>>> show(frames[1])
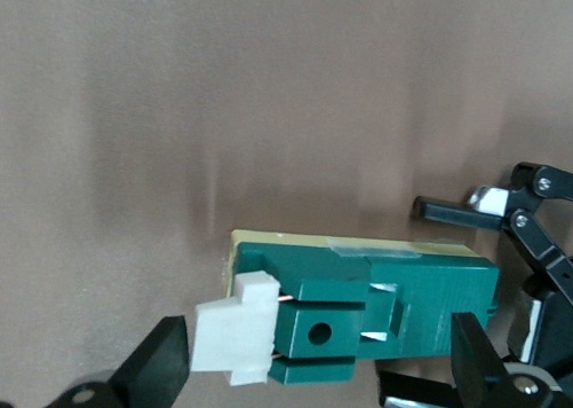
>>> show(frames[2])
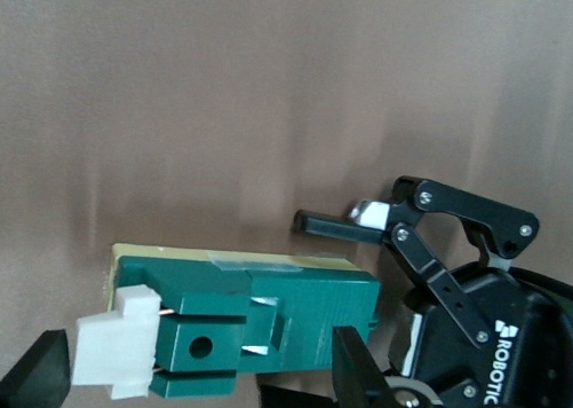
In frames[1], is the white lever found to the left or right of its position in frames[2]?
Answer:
right
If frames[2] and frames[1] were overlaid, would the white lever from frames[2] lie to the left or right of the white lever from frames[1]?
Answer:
left
